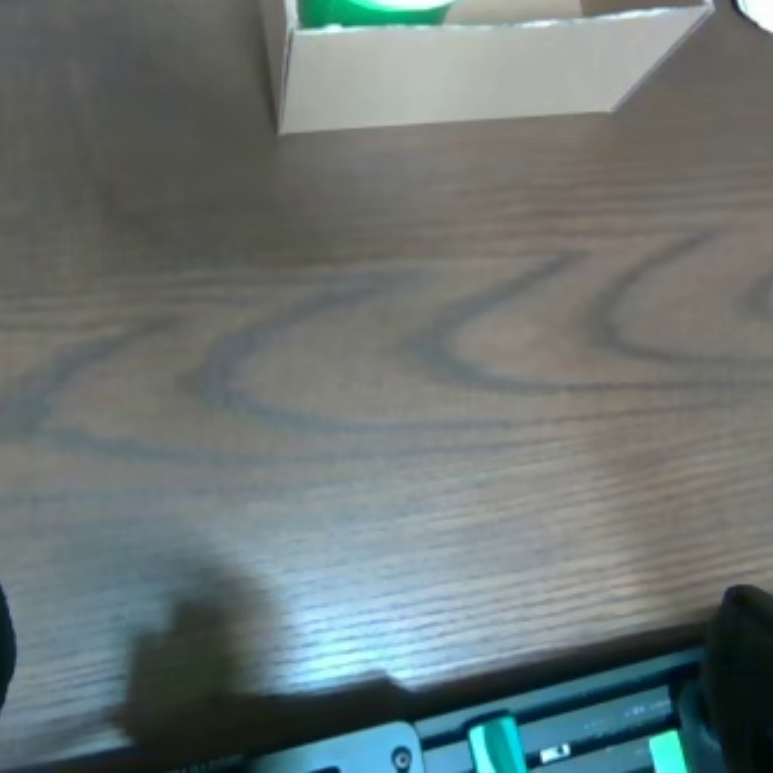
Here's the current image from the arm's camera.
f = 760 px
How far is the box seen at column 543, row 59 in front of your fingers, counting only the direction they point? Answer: Roughly 30.6 cm ahead of the tips.
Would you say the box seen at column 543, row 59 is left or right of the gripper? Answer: Right for the box seen at column 543, row 59.
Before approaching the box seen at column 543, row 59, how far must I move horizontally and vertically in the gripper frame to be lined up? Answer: The gripper should go 8.7 cm right and 4.1 cm up.
